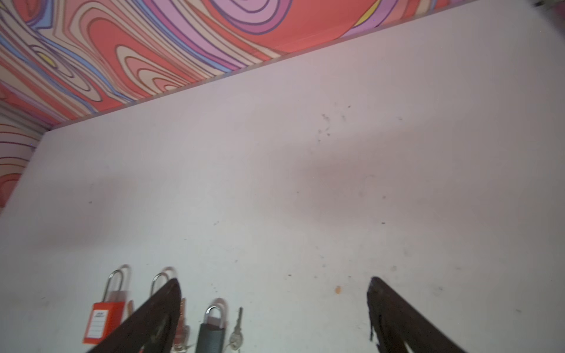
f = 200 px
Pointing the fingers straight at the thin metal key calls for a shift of 39mm to the left and 180mm down.
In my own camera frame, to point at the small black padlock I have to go down.
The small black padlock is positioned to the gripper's left.
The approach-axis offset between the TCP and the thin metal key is 69mm.
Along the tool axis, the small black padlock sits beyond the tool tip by 70mm.
